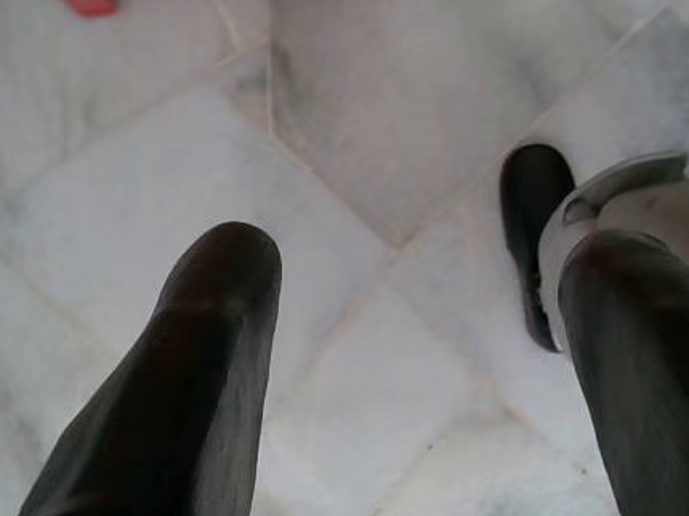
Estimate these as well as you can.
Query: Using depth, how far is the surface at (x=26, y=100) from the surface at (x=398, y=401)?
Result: approximately 49.0 centimetres
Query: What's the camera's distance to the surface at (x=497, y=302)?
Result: approximately 63.0 centimetres
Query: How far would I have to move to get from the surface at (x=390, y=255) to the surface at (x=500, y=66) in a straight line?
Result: approximately 20.9 centimetres
